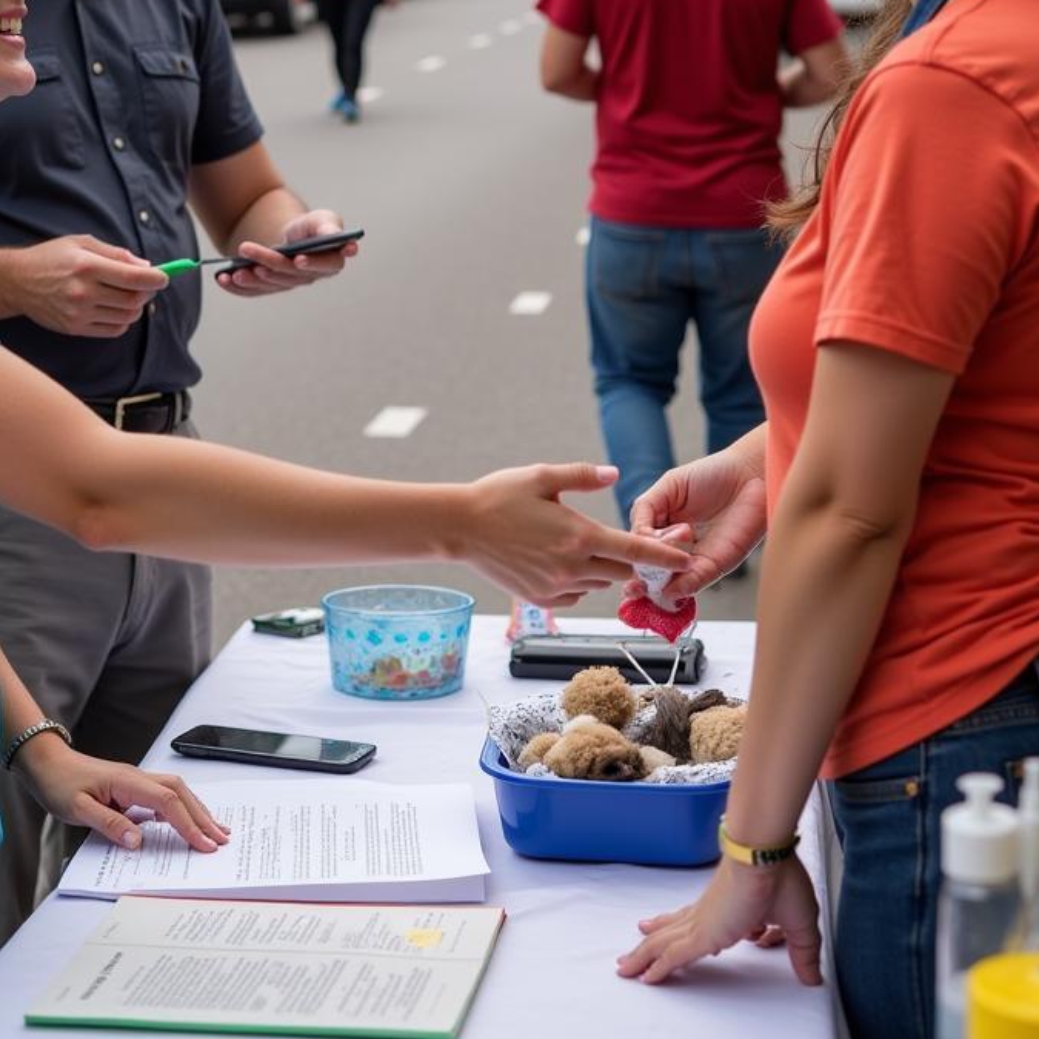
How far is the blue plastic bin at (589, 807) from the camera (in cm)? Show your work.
Opposite edges: (481, 770), (722, 814)
True span across the view ≈ 28.9 cm
Apparent span = √((722 − 481)² + (814 − 770)²) = 245 px
Focal length ≈ 2180 px
Depth = focal length × true span ÷ apparent span = 2180 × 28.9 ÷ 245 = 257.2 cm
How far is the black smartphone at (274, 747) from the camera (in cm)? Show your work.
Opposite edges: (172, 739), (372, 760)
True span across the view ≈ 27.4 cm
Apparent span = √((372 − 172)² + (760 − 739)²) = 201 px
Depth = focal length × true span ÷ apparent span = 2180 × 27.4 ÷ 201 = 297.2 cm
